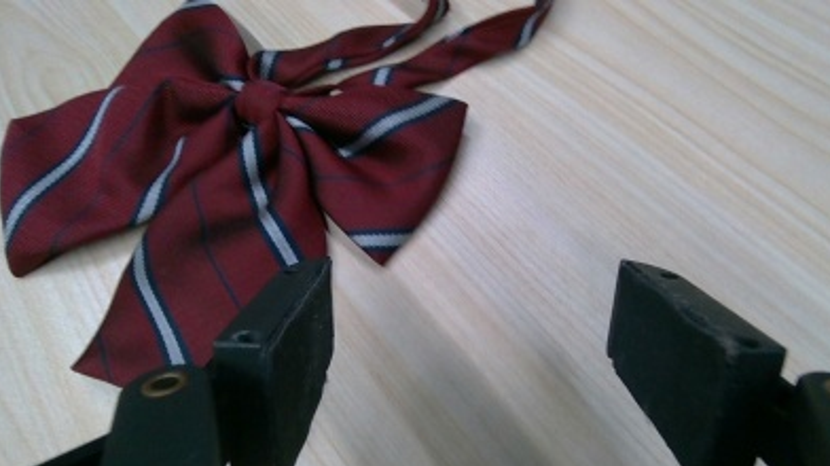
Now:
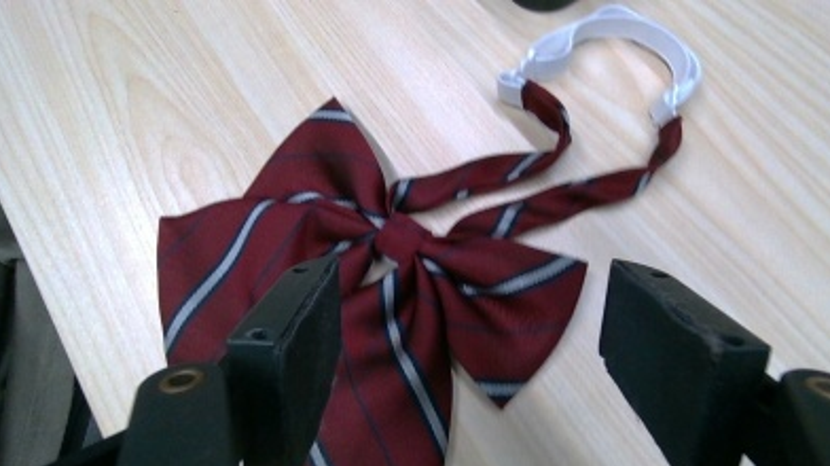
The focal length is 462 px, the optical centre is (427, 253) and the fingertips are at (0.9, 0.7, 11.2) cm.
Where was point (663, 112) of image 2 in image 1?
out of view
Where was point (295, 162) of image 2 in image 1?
[158, 52]
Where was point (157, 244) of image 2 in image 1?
[3, 142]
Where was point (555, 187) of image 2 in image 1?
[432, 46]
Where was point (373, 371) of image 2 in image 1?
[232, 236]
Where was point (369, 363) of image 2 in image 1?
[228, 227]
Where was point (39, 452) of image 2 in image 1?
out of view
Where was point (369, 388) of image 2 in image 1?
[227, 252]
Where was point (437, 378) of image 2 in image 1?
[304, 235]
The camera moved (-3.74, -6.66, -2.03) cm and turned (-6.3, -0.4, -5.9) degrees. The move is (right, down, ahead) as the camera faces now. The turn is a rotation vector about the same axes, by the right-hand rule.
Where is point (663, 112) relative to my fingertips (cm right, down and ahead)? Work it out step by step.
Match in image 1: out of view, so can't triangulate
Depth by eye ≈ 18.9 cm
Right of the camera = (x - centre x) * depth / focal length = (663 - 427) * 18.9 / 462 = 9.7 cm
Down from the camera = (y - centre y) * depth / focal length = (112 - 253) * 18.9 / 462 = -5.8 cm
Offset = (right, down, depth) - fingertips = (9.7, -5.8, 18.9) - (0.9, 0.7, 11.2) = (8.8, -6.5, 7.7) cm
Would the fingertips close on that exact spot? no
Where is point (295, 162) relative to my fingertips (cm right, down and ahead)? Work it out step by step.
Match in image 1: (158, 52)
Lens distortion: small
With the camera's turn undone = (158, 52) rotated by (6.3, 0.4, 5.9) degrees = (172, -39)
Disparity in y = -39 - 162 = -201 px
Pixels from centre = -39 - 253 = -292 px
Depth = (focal length * move down - pixels from centre * move ahead) / disparity = (462 * (-6.66) - (-292) * (-2.03)) / (-201) = (-3076.92 - 592.76) / (-201) = -3669.68 / (-201) = 18.3 cm
Right of the camera = (x - centre x) * depth / focal length = (295 - 427) * 18.3 / 462 = -5.2 cm
Down from the camera = (y - centre y) * depth / focal length = (162 - 253) * 18.3 / 462 = -3.6 cm
Offset = (right, down, depth) - fingertips = (-5.2, -3.6, 18.3) - (0.9, 0.7, 11.2) = (-6.1, -4.3, 7.1) cm
Would the fingertips close on that exact spot? no
